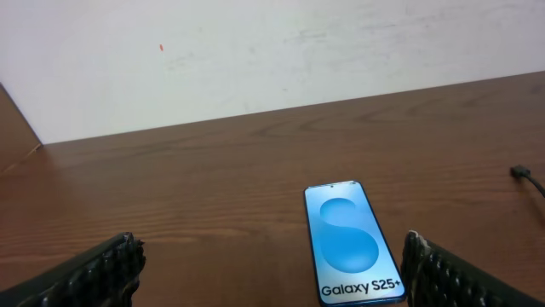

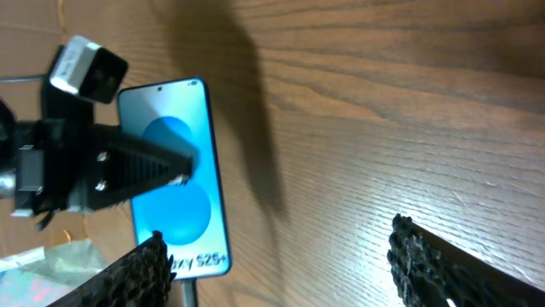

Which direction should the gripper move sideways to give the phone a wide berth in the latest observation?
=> Right
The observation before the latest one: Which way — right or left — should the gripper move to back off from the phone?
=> Left
